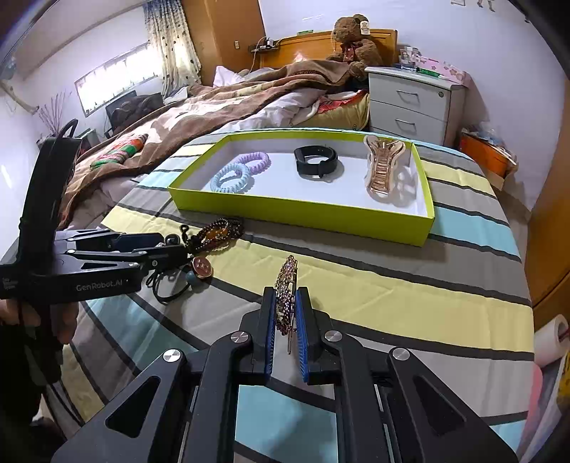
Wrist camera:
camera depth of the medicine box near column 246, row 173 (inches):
Not in view.
green tray (x, y):
column 306, row 214
Distance (the striped desk near column 374, row 285, the spot at pixel column 377, row 105) (inches):
38.9
the spot at pixel column 232, row 92 z-depth (inches):
43.8
